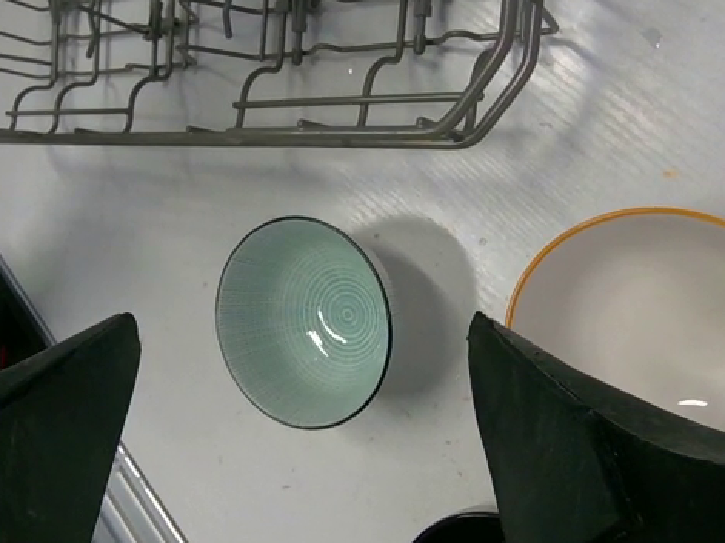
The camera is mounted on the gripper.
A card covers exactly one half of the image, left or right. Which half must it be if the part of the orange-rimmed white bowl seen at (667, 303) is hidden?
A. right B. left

A

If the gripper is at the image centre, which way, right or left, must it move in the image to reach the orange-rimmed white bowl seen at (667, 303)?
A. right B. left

A

